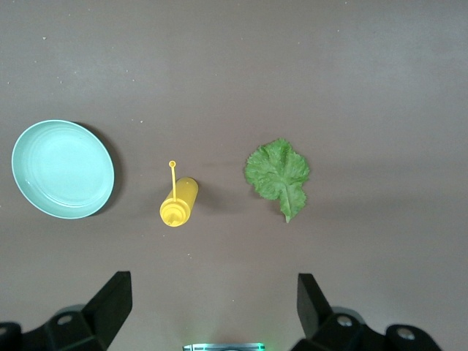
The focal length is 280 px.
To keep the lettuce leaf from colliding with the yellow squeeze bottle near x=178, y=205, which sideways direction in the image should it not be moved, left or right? left
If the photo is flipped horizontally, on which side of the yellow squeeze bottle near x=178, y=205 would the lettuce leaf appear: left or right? left
